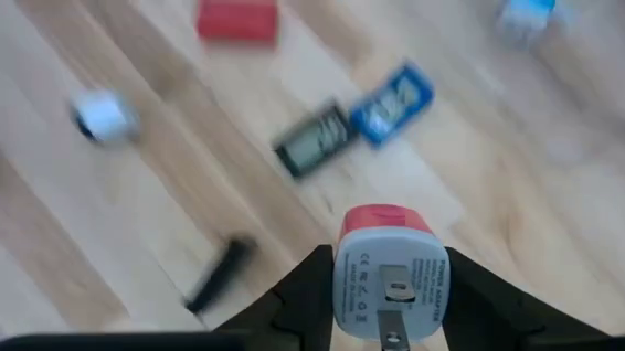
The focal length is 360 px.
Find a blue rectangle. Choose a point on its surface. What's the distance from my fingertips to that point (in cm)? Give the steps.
Where the fingertips would meet: pixel (388, 261), depth ≈ 10.9 cm
Blue rectangle: pixel (388, 109), depth ≈ 28.4 cm
Ahead = object depth - fingertip depth = 28.4 - 10.9 = 17.5 cm
Right of the fingertips ≈ 1.7 cm
Down from the fingertips ≈ -9.1 cm
Distance = √(ahead² + right² + down²) = √(17.5² + 1.7² + (-9.1)²) = 19.8 cm
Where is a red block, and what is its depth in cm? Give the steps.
Location: (233, 20)
Edges: (198, 22), (277, 22)
Span in pixels = 277 - 198 = 79 px
Physical span ≈ 6.3 cm
Distance from the camera = focal length · physical span / span in pixels = 360 · 6.3 / 79 = 28.7 cm
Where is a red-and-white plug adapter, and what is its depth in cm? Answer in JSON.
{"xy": [392, 265], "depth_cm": 8.8}
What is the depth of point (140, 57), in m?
0.305
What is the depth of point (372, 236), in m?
0.088
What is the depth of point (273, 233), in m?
0.293
